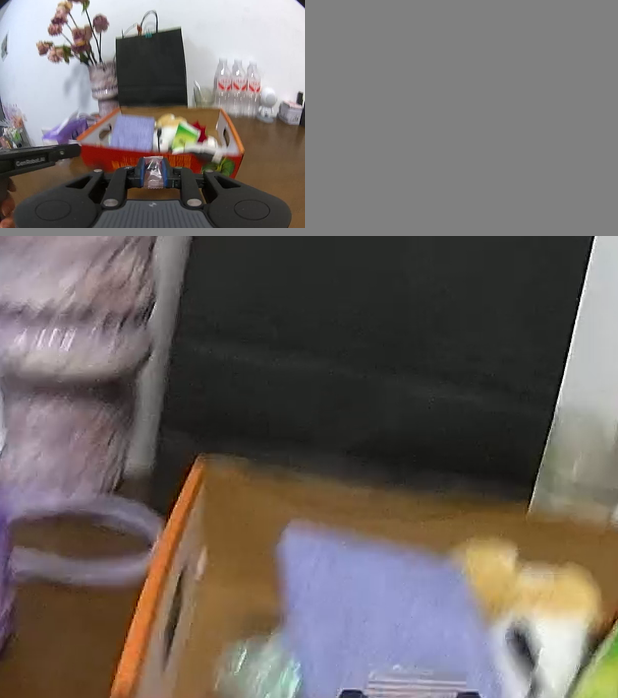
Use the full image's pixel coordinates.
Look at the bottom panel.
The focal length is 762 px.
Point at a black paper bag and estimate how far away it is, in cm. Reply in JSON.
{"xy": [388, 301], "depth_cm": 47.2}
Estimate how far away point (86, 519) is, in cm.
47.9
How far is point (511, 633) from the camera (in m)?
0.354
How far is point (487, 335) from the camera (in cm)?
48.1
